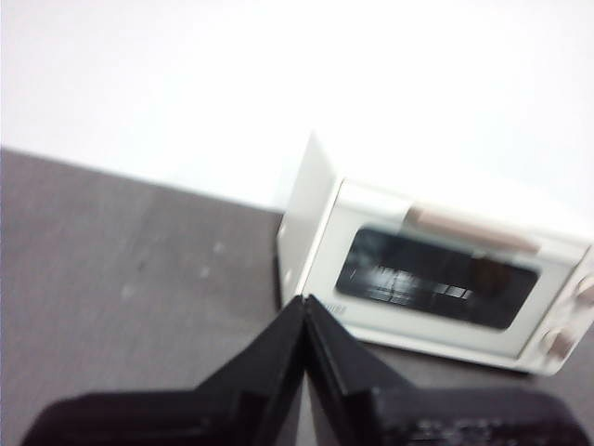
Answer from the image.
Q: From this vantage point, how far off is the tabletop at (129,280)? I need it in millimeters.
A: About 481 mm
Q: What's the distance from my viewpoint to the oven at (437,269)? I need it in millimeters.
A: About 459 mm
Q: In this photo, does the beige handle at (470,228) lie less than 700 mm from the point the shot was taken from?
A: Yes
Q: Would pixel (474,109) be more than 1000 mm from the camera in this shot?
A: No
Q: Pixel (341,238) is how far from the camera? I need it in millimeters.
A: About 431 mm
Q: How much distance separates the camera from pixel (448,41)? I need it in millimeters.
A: About 685 mm
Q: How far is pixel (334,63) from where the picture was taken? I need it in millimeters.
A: About 686 mm
